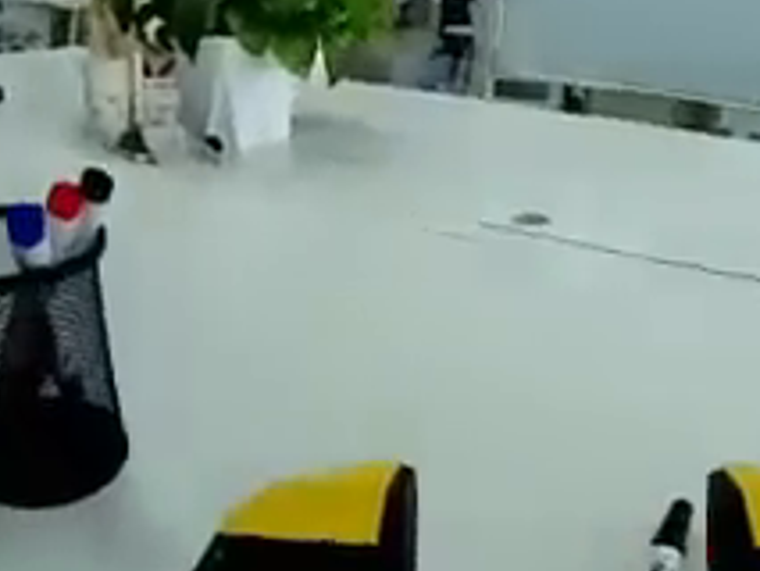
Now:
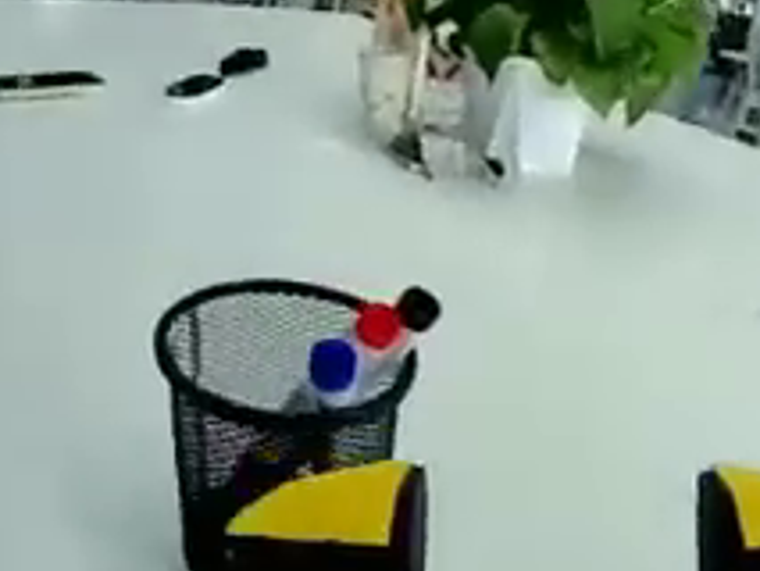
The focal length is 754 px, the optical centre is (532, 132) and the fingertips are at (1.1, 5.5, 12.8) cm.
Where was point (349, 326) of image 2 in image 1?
[42, 206]
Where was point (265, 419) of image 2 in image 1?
out of view
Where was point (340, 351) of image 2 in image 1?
[34, 213]
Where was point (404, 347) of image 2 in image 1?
[92, 221]
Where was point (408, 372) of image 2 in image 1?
[99, 243]
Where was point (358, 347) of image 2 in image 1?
[47, 216]
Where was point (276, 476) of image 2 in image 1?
[32, 383]
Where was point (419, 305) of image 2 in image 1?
[96, 182]
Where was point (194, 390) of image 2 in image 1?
out of view
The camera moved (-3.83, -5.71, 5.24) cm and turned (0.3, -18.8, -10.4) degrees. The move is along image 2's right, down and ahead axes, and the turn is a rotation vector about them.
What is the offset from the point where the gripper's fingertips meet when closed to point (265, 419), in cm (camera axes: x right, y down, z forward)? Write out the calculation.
In image 1: out of view, so can't triangulate
Depth ≈ 19.1 cm
Right of the camera ≈ -7.5 cm
Down from the camera ≈ 8.1 cm
From the fingertips = (right, down, depth) - fingertips = (-7.5, 8.1, 19.1) - (1.1, 5.5, 12.8) = (-8.6, 2.6, 6.3) cm
Is that point where the fingertips would close? no
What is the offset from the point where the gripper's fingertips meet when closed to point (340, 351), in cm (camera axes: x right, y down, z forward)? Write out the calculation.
In image 1: (34, 213)
Lens distortion: too large to triangulate
Depth ≈ 19.7 cm
Right of the camera ≈ -5.3 cm
Down from the camera ≈ 6.0 cm
From the fingertips = (right, down, depth) - fingertips = (-5.3, 6.0, 19.7) - (1.1, 5.5, 12.8) = (-6.4, 0.5, 6.9) cm
Is that point where the fingertips would close? no
